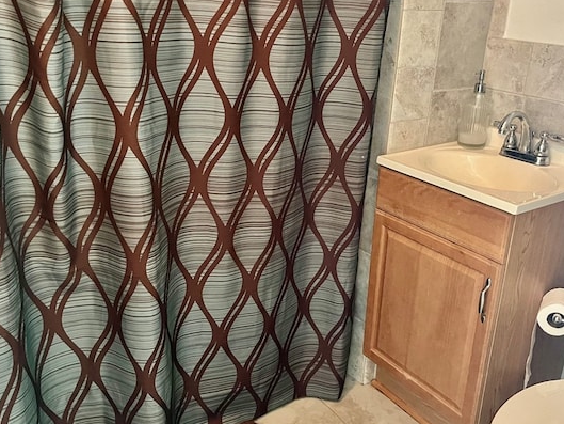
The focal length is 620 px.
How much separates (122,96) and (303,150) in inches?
22.4

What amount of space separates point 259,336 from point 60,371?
0.59 m

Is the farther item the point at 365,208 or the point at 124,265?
the point at 365,208

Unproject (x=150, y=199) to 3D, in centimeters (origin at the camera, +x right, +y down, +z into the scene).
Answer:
(-31, -3, 148)

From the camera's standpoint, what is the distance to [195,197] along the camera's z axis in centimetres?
161

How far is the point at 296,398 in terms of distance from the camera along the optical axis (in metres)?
2.07

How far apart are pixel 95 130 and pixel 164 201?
0.26 meters

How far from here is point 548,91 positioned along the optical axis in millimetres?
1824

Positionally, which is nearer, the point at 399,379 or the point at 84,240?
the point at 84,240

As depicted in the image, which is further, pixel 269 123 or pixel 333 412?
pixel 333 412

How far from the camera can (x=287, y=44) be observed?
158 cm

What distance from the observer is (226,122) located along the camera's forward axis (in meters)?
1.57

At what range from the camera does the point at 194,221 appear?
163 cm

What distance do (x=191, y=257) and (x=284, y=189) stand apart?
32cm

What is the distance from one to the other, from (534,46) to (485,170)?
0.39 metres

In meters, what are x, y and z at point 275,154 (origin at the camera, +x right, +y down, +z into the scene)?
(-0.02, -0.16, 1.68)

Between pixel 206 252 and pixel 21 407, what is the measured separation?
580 millimetres

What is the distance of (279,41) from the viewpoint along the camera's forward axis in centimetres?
157

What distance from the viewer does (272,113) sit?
5.36ft

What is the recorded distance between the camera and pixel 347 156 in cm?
181

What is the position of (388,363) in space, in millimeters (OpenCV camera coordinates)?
(339, 481, 1955)
